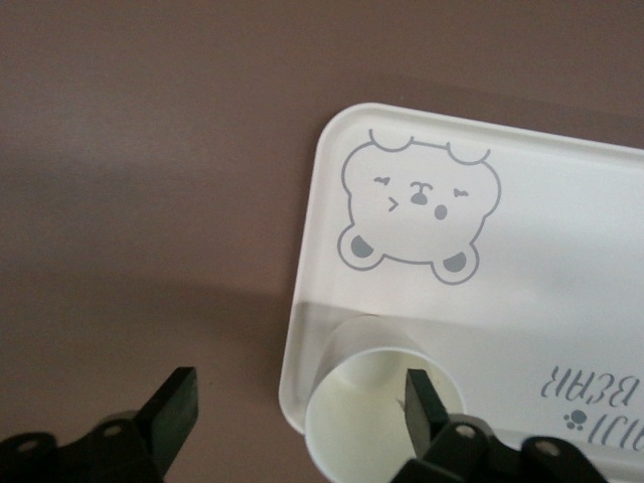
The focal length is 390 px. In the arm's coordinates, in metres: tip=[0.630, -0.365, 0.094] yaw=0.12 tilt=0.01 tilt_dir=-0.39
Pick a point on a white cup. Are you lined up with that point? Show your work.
White cup: at (356, 437)
Spot straight below the gripper: (308, 326)
Error right in the image ≈ 0.027 m
Error up in the image ≈ -0.053 m
Image right, in the arm's axes = (cos(yaw), sin(yaw)) = (cos(0.12), sin(0.12)) = (0.993, 0.120)
Image up, in the arm's axes = (-sin(yaw), cos(yaw)) = (-0.120, 0.993)
Move = error right × image right + error up × image up = 0.027 × (0.993, 0.120) + (-0.053) × (-0.120, 0.993) = (0.033, -0.049) m
Target = tip + move = (0.630, -0.365) + (0.033, -0.049) = (0.663, -0.414) m
Length of the move = √(0.033² + (-0.049)²) = 0.059 m
Lined up (within 0.02 m)? 0.059 ≥ 0.02, so no
